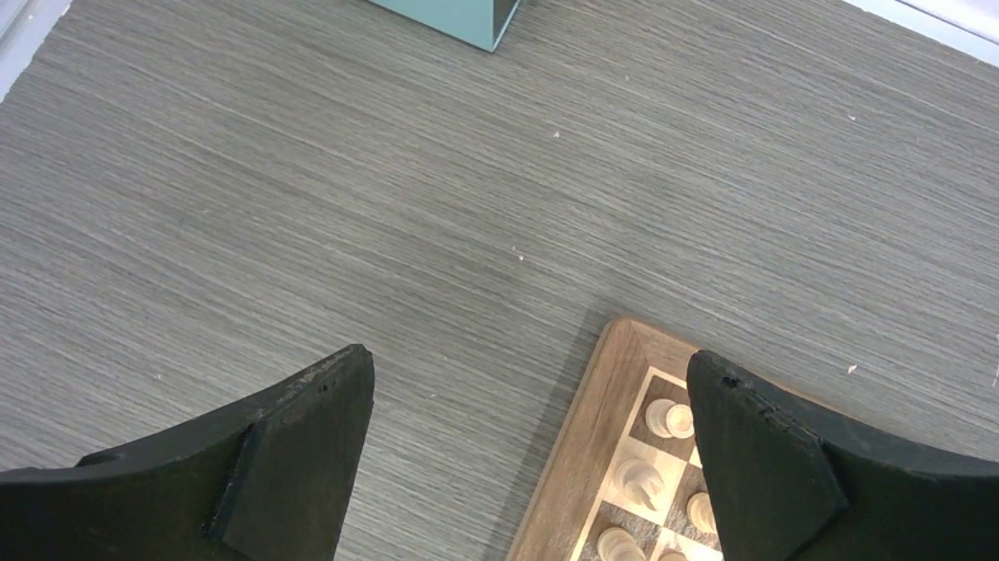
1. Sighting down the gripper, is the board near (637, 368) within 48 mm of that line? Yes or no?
no
